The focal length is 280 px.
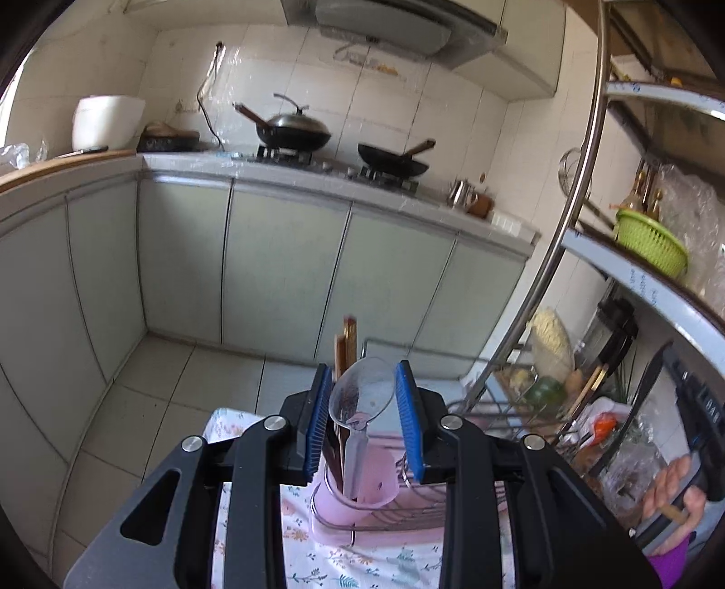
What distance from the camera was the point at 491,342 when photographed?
1.198m

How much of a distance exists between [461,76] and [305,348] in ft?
5.185

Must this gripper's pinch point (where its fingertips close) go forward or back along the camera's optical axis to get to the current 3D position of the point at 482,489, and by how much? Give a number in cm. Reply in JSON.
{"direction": "back", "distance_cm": 8.1}

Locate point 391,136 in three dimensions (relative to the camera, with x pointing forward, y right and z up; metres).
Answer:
(1.227, 0.142, 0.810)

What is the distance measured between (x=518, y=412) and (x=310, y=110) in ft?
4.695

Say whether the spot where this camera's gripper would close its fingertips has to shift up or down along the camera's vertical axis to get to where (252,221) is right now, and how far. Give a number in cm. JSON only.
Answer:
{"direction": "up", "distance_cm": 28.0}

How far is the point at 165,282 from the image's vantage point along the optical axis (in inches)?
33.96

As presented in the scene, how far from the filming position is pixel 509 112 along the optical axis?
116.1 centimetres

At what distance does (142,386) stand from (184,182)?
741 millimetres

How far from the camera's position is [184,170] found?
2.257ft

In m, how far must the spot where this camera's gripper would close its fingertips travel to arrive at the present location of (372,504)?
0.131

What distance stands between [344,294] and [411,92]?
107.9cm

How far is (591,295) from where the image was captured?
2.300ft

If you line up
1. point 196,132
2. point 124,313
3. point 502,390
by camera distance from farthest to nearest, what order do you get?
point 196,132, point 124,313, point 502,390

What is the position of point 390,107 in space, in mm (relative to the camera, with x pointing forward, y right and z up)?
(1149, 136, 951)

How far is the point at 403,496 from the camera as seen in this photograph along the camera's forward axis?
0.287 metres

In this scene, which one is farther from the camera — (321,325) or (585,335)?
(321,325)

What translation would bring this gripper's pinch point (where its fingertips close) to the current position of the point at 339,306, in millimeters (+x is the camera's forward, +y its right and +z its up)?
(890, -85, 8)

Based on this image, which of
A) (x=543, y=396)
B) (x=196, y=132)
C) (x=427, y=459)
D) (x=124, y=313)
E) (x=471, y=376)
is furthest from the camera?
(x=471, y=376)

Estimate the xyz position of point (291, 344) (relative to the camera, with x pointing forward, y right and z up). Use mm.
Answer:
(1081, -284, -183)

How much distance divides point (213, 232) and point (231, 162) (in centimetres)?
23.9

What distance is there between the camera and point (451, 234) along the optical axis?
0.939 meters

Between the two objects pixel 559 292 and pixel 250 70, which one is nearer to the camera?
pixel 559 292

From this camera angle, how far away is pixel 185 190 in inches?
28.52

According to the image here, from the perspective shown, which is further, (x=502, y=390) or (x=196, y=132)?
(x=196, y=132)

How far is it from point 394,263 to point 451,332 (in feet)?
1.396

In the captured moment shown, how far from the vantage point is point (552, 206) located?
90.7cm
